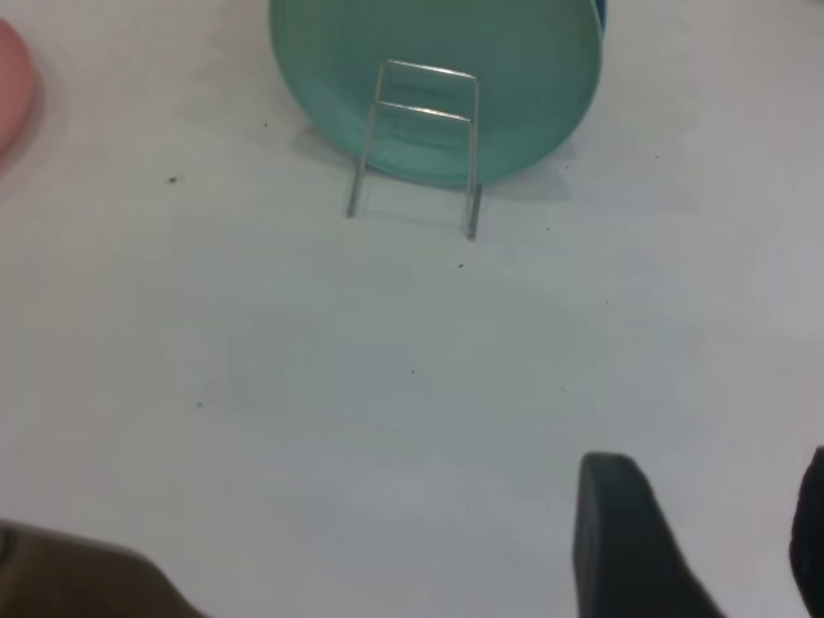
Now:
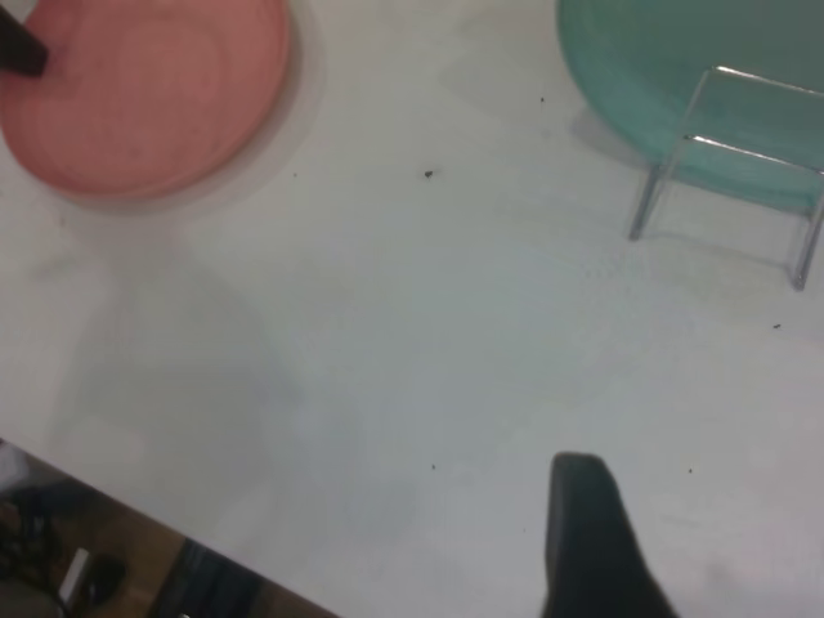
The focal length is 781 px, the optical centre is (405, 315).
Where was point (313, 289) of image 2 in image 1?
[70, 277]
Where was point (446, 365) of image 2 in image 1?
[204, 323]
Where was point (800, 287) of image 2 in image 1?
[472, 239]
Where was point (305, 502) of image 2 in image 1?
[76, 456]
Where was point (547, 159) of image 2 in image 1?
[275, 164]
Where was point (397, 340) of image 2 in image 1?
[157, 309]
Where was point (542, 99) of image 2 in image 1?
[265, 123]
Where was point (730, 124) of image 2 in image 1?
[408, 127]
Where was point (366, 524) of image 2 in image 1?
[140, 463]
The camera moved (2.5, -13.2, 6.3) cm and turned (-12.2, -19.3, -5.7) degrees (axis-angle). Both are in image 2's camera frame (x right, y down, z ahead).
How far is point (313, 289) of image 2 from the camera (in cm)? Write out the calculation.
In image 1: (70, 277)
Lens distortion: small
With the camera's turn undone = (70, 277) rotated by (12.2, 19.3, 5.7) degrees = (359, 95)
Disparity in y = 95 - 289 = -194 px
Pixels from centre = 95 - 315 = -220 px
Depth = (focal length · move down - pixels from centre · move ahead) / disparity = (781 · (-13.2) - (-220) · 6.3) / (-194) = (-10309.2 - (-1386)) / (-194) = -8923.2 / (-194) = 46.0 cm
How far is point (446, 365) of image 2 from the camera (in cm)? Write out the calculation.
In image 1: (204, 323)
Lens distortion: small
With the camera's turn undone = (204, 323) rotated by (12.2, 19.3, 5.7) degrees = (479, 148)
Disparity in y = 148 - 365 = -217 px
Pixels from centre = 148 - 315 = -167 px
Depth = (focal length · move down - pixels from centre · move ahead) / disparity = (781 · (-13.2) - (-167) · 6.3) / (-217) = (-10309.2 - (-1052.1)) / (-217) = -9257.1 / (-217) = 42.7 cm
